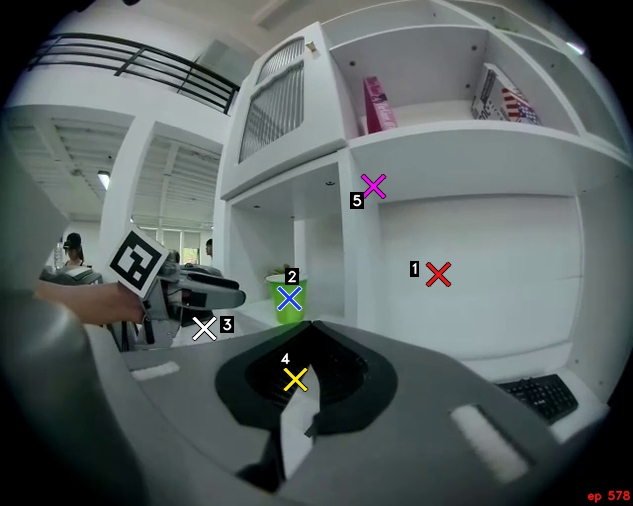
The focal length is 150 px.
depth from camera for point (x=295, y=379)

Roughly 8.2 cm

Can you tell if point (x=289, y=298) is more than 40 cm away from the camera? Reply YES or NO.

NO

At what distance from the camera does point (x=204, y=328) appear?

Roughly 57.9 cm

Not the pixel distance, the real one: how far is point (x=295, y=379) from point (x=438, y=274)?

Roughly 39.5 cm

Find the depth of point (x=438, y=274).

Roughly 31.0 cm

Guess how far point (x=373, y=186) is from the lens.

Roughly 26.8 cm

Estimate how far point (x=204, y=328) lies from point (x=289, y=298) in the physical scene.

Roughly 68.4 cm

